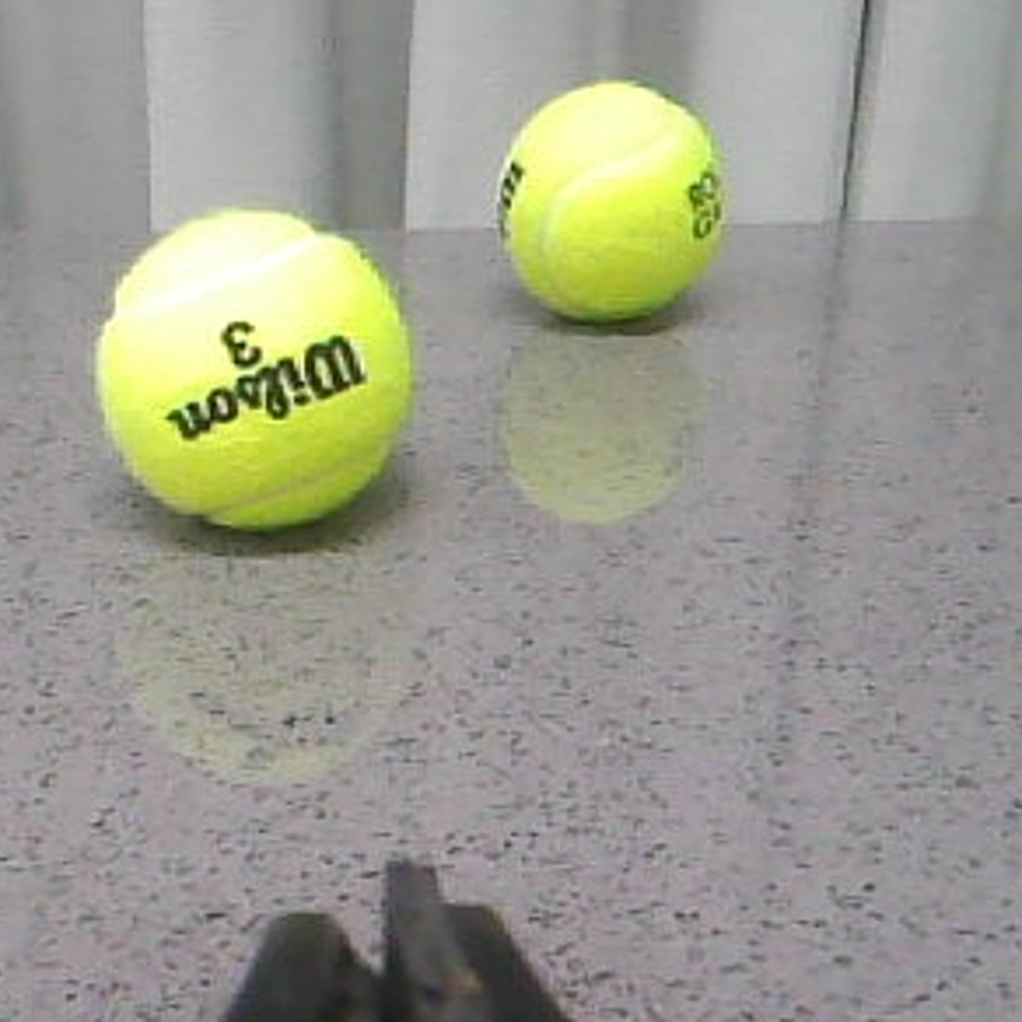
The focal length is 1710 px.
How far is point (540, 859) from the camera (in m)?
0.272
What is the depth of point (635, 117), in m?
0.504
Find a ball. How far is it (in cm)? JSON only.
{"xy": [257, 341], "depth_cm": 35.9}
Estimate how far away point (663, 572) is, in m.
0.370
